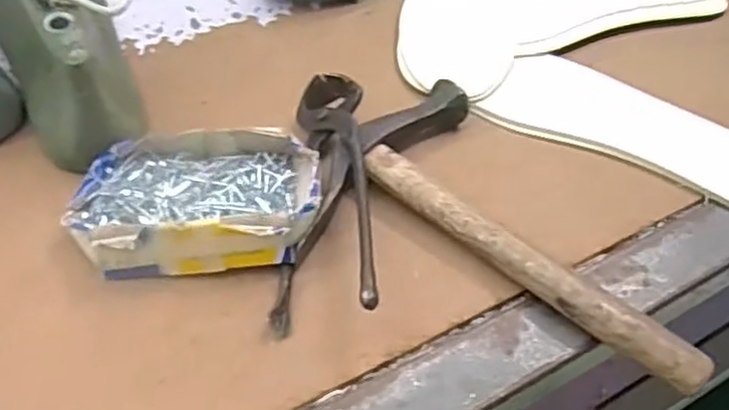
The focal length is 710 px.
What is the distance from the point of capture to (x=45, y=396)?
32.8 cm

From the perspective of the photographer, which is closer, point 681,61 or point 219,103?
point 219,103

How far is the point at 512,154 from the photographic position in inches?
17.69

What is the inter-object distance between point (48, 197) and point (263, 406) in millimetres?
181

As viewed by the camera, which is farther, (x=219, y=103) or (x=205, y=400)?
(x=219, y=103)

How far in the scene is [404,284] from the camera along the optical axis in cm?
38.0

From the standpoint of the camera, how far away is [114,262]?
14.34 inches

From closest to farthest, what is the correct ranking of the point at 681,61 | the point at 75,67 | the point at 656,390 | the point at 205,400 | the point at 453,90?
1. the point at 205,400
2. the point at 75,67
3. the point at 453,90
4. the point at 681,61
5. the point at 656,390

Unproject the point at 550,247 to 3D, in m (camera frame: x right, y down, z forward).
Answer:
(0.107, 0.024, 0.405)

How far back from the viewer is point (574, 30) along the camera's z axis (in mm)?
520

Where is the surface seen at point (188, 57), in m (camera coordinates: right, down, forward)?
(-0.124, -0.103, 0.497)

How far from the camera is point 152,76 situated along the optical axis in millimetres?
479

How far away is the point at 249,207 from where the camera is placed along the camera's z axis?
39.4cm

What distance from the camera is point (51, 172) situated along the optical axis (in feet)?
1.365

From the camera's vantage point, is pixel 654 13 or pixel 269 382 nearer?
pixel 269 382

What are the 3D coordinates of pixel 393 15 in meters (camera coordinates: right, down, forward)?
(0.022, -0.145, 0.541)

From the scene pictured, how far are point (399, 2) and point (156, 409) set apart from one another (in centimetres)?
36.1

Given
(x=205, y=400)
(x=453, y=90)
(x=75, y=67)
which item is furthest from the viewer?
(x=453, y=90)

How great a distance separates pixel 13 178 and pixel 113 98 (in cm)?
7.8

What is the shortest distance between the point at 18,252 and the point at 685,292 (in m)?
0.361

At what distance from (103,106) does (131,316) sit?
11.9 cm

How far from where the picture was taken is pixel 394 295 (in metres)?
0.375

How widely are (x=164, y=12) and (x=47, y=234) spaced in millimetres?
212
